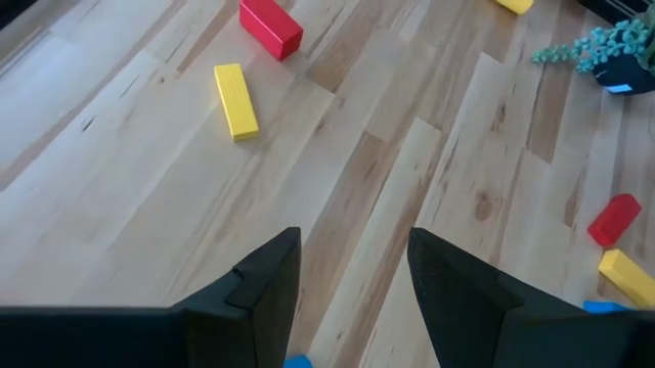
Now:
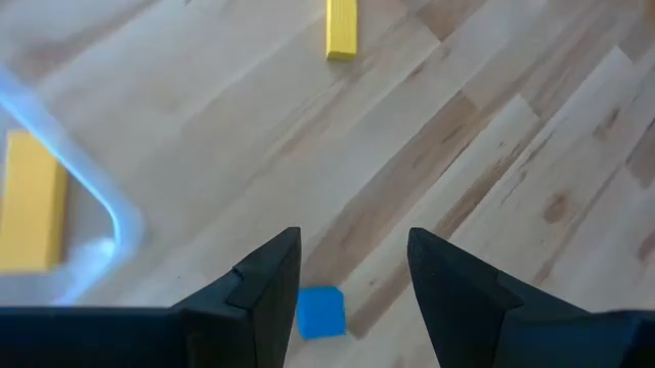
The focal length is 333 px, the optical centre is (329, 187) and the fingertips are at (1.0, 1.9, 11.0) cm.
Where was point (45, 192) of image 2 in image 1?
out of view
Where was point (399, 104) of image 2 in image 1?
[314, 160]
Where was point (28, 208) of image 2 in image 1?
out of view
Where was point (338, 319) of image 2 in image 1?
out of view
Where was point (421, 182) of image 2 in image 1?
[356, 222]
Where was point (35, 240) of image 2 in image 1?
out of view
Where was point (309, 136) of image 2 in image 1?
[238, 216]
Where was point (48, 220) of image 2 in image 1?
out of view
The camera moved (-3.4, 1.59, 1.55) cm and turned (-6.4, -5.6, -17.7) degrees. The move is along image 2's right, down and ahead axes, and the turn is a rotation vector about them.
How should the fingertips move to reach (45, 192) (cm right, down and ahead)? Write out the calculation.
In image 1: out of view, so can't triangulate
Depth by eye ≈ 21.7 cm
Right of the camera ≈ -18.8 cm
Down from the camera ≈ 0.4 cm
From the fingertips = (right, down, depth) − fingertips = (-18.8, 0.4, 21.7) − (1.0, 1.9, 11.0) = (-19.8, -1.5, 10.7) cm
Between the fingers? no
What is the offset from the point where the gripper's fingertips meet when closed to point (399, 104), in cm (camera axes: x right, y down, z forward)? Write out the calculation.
In image 1: (314, 160)
Lens distortion: small
Corrected for the turn = (314, 160) rotated by (6.4, 5.6, 17.7) degrees = (361, 124)
Parallax in x = 361 − 399 = -38 px
Pixels from centre = 361 − 329 = 32 px
Depth = (focal length × move right − pixels from centre × move ahead) / parallax = (333 × (-3.4) − 32 × 1.55) / (-38) = (-1132.2 − 49.6) / (-38) = -1181.8 / (-38) = 31.1 cm
Right of the camera = (x − centre x) × depth / focal length = (399 − 329) × 31.1 / 333 = 6.5 cm
Down from the camera = (y − centre y) × depth / focal length = (104 − 187) × 31.1 / 333 = -7.8 cm
From the fingertips = (right, down, depth) − fingertips = (6.5, -7.8, 31.1) − (1.0, 1.9, 11.0) = (5.5, -9.7, 20.1) cm
Between the fingers? no
